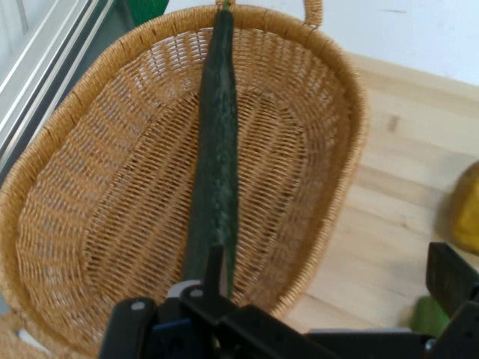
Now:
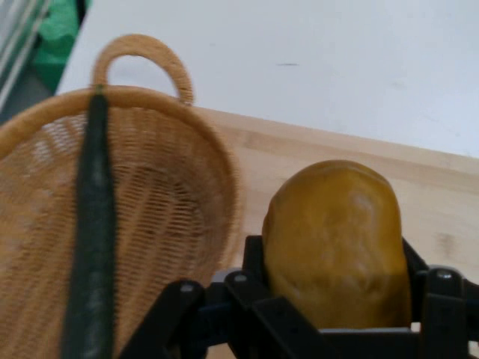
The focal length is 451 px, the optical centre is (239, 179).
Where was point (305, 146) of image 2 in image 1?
[415, 88]
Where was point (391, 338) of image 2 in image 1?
on the gripper
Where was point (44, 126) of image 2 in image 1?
[166, 39]
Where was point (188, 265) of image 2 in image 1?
[293, 183]
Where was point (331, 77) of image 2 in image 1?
[443, 27]
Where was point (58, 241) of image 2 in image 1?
[168, 148]
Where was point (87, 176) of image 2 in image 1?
[214, 81]
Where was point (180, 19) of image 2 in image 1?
out of view
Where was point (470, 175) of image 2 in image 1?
out of view
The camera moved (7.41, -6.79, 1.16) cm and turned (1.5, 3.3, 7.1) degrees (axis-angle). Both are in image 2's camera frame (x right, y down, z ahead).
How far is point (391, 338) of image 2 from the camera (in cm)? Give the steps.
Match in image 1: it moves with the camera, so can't triangulate
Depth ≈ 11.0 cm
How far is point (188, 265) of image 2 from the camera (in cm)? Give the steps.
Match in image 1: (293, 183)
Lens distortion: small
Corrected for the turn = (293, 183) rotated by (-1.5, -3.3, -7.1) degrees = (268, 190)
Disparity in x = 268 - 188 = 80 px
Pixels from centre = 268 - 239 = 29 px
Depth = (focal length · move right - pixels from centre · move ahead) / disparity = (451 · 7.41 - 29 · 1.16) / 80 = (3341.91 - 33.64) / 80 = 3308.27 / 80 = 41.4 cm
